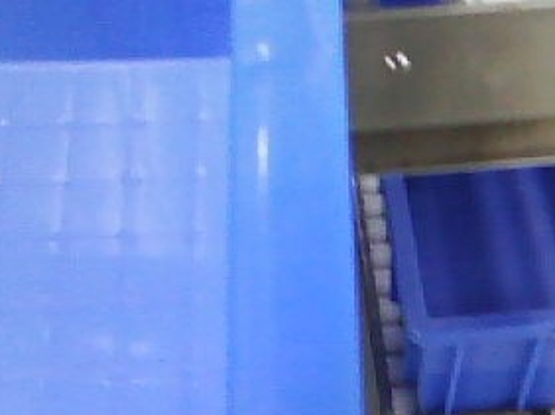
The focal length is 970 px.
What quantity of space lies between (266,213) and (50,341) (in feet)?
0.596

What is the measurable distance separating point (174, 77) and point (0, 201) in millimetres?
73

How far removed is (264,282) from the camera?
0.344 ft

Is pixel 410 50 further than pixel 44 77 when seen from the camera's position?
Yes

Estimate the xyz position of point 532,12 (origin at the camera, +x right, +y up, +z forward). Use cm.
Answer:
(11.0, 8.4, 42.4)

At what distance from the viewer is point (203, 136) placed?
33.4cm

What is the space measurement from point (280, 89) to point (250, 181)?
0.039 ft

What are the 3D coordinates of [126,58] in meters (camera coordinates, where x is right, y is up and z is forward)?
(-0.048, 0.048, 0.312)

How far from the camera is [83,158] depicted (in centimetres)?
30.5

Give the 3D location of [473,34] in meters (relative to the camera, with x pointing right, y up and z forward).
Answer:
(0.086, 0.076, 0.430)

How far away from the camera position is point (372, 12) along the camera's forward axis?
0.428m

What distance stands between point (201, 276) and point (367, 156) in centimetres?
17.8

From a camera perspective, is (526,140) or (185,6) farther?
(526,140)

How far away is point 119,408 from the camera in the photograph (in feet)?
0.898

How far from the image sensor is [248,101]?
11.8 cm

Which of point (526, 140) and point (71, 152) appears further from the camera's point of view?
point (526, 140)

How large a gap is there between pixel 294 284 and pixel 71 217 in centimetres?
20.3

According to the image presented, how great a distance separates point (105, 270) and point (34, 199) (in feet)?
0.099

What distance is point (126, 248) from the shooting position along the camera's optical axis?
303 mm

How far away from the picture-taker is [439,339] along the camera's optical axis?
31.69 inches

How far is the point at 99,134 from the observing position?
308 millimetres
